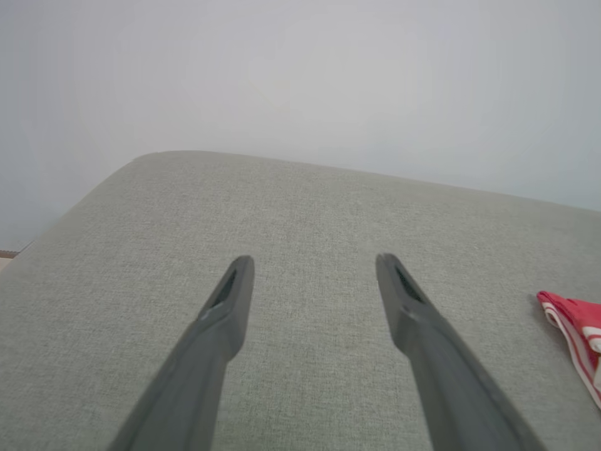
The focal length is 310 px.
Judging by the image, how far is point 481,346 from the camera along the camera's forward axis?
229 millimetres

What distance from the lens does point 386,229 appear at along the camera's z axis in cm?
33.4

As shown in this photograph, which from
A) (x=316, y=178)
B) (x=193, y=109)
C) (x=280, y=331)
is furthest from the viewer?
(x=193, y=109)

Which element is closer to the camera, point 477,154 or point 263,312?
point 263,312

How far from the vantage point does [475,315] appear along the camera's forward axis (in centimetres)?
25.0

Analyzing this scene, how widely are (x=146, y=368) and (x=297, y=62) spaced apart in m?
0.52

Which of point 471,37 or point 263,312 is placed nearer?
point 263,312

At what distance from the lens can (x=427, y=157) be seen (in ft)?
2.06

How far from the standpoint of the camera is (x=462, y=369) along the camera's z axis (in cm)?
6.0

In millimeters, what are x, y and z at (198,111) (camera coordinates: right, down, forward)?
(-200, -225, 602)

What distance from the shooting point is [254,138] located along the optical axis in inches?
24.82

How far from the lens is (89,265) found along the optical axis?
0.916ft

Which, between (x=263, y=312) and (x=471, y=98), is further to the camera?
(x=471, y=98)

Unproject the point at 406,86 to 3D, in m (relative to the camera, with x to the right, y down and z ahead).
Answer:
(0.197, -0.259, 0.551)

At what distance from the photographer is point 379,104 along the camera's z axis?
1.886 ft

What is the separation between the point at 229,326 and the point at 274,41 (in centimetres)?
56.6

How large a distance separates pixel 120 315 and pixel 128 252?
7.4 cm

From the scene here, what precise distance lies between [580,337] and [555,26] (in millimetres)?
533

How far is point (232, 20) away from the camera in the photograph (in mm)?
510

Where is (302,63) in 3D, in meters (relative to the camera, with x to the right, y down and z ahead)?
(0.002, -0.293, 0.543)

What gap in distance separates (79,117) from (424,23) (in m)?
0.67

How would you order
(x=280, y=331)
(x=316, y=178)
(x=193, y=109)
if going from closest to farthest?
(x=280, y=331), (x=316, y=178), (x=193, y=109)

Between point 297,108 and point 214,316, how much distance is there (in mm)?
571
